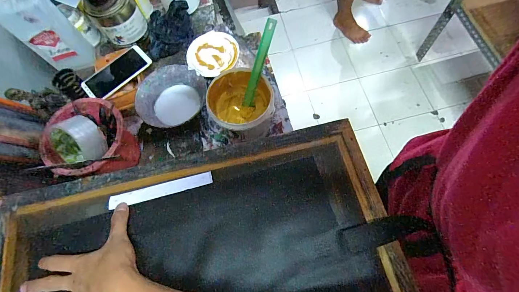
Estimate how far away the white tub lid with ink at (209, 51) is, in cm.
66.5
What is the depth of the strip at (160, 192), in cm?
42.8
